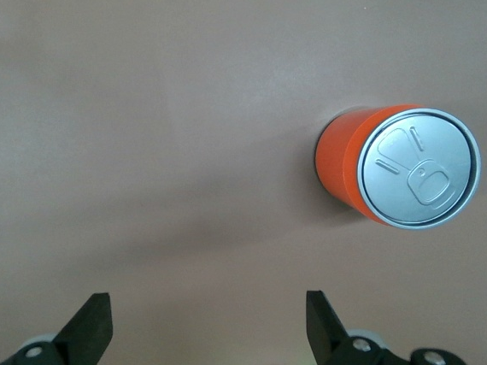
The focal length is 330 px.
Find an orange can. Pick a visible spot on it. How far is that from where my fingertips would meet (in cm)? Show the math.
Where the fingertips would meet: pixel (209, 296), depth ≈ 16.4 cm
Orange can: pixel (402, 163), depth ≈ 44.6 cm
Ahead = object depth − fingertip depth = 44.6 − 16.4 = 28.2 cm
Right of the fingertips ≈ 24.4 cm
Down from the fingertips ≈ -7.6 cm
Distance = √(ahead² + right² + down²) = √(28.2² + 24.4² + (-7.6)²) = 38.1 cm
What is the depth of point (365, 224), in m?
0.66
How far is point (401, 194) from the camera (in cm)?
45.3
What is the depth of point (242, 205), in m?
0.66
